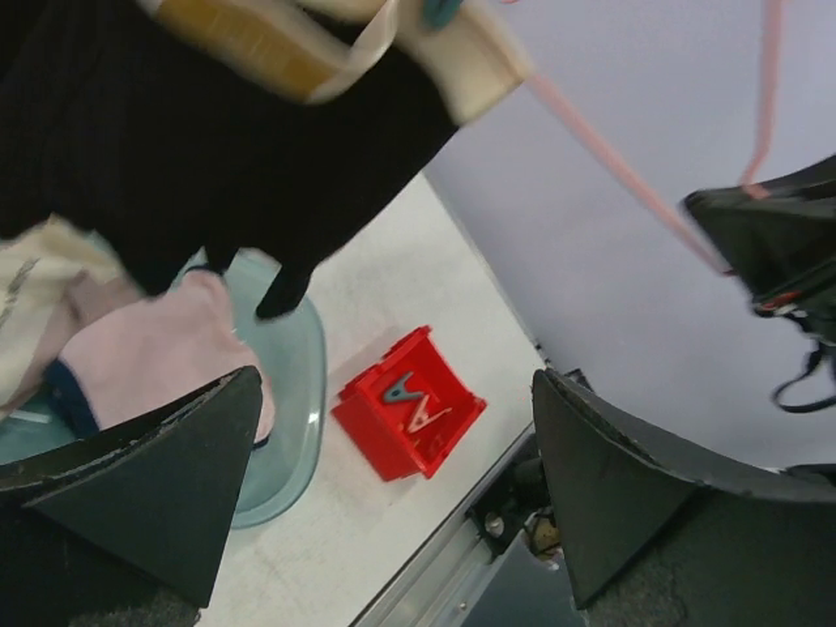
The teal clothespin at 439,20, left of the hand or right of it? Right.
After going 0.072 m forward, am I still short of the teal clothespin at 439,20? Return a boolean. True
